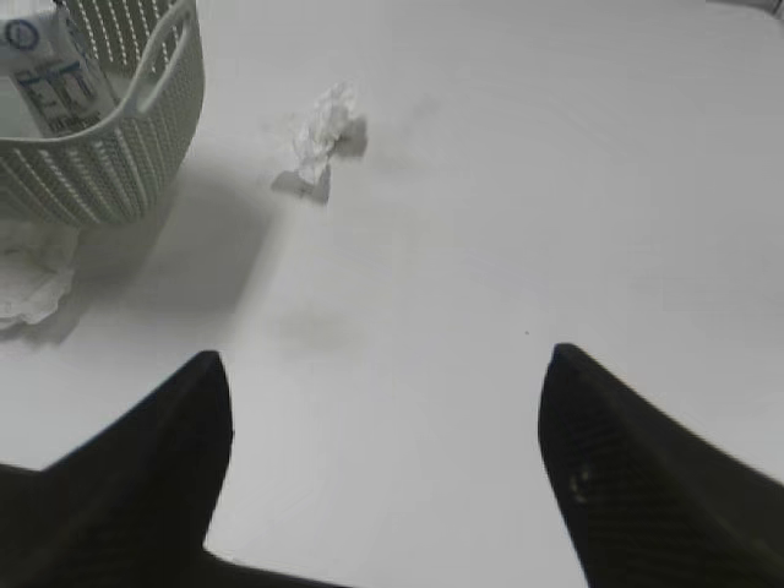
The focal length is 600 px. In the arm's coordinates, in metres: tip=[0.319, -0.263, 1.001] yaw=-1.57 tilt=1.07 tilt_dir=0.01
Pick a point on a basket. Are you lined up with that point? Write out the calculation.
Basket: at (109, 158)
Spot straight below the gripper: (388, 583)
Error right in the picture: about -0.133 m
Error up in the picture: about 0.170 m
Picture right, in the arm's axes = (cos(yaw), sin(yaw)) = (cos(-1.57), sin(-1.57)) = (0.001, -1.000)
Picture up, in the arm's axes = (-sin(yaw), cos(yaw)) = (1.000, 0.001)
Move = error right * picture right + error up * picture up = -0.133 * (0.001, -1.000) + 0.170 * (1.000, 0.001) = (0.170, 0.133) m
Target = tip + move = (0.319, -0.263) + (0.170, 0.133) = (0.489, -0.130) m
Distance to move = sqrt(0.170^2 + 0.133^2) = 0.216 m
Lined up (within 0.02 m)? 0.216 >= 0.02, so no
